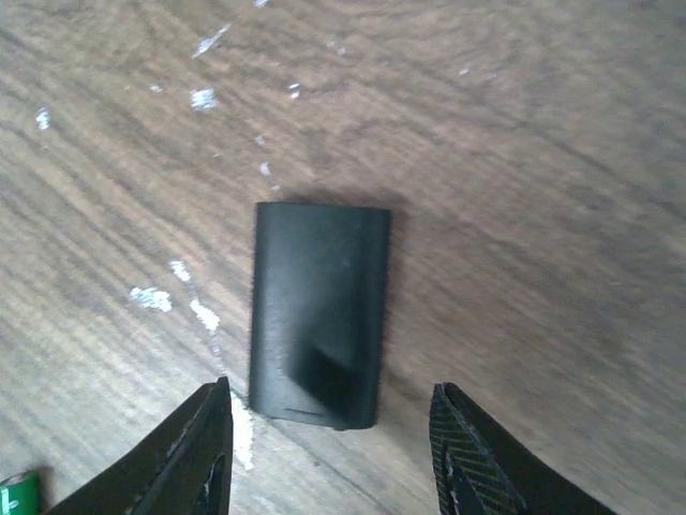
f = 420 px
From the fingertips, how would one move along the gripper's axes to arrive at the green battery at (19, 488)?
Estimate: 0.109 m to the left, 0.057 m down and 0.020 m forward.
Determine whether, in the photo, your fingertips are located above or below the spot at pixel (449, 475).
In the photo, the fingertips are above the spot at pixel (449, 475).
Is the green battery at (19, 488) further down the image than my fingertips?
Yes.
